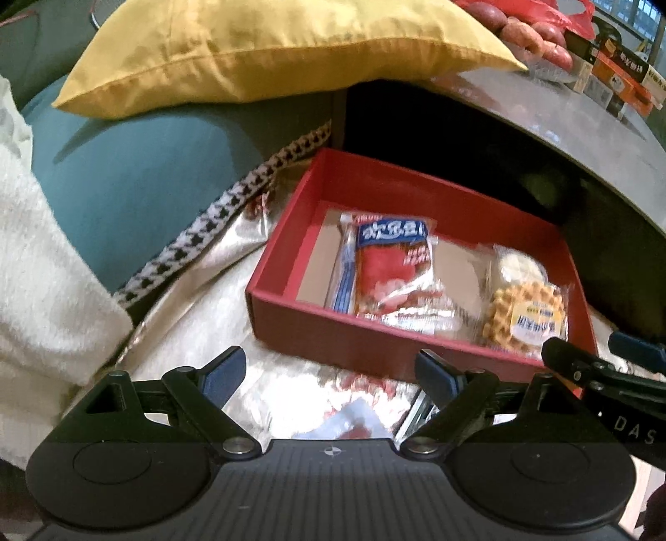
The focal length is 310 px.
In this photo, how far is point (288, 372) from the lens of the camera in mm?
236

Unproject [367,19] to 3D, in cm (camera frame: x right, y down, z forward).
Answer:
(2.7, -19.9, 17.3)

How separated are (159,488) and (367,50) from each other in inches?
10.18

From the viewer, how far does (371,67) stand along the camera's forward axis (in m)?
0.202

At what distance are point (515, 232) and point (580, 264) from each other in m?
0.101

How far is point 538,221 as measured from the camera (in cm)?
28.2

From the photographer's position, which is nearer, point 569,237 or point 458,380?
point 458,380

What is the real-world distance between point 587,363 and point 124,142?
324mm

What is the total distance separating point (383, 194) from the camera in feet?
1.031

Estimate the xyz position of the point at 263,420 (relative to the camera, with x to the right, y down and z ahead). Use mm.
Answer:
(-52, 103, 214)

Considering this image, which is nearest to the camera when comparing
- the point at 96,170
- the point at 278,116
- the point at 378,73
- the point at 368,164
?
the point at 96,170

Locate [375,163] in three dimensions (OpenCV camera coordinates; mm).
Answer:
(42, -117, 289)

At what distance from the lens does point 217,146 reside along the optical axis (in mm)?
225

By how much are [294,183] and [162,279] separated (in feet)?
0.572

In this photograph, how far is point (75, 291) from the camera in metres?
0.160

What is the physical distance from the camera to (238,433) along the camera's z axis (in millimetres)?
65

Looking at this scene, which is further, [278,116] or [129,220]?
[278,116]

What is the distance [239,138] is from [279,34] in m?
0.099

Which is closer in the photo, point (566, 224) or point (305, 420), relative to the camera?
point (305, 420)

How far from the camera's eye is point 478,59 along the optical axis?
193 millimetres

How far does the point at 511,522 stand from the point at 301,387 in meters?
0.208

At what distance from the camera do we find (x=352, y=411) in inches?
8.39

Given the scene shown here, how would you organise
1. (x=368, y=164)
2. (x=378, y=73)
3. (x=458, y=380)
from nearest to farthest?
(x=458, y=380) < (x=378, y=73) < (x=368, y=164)
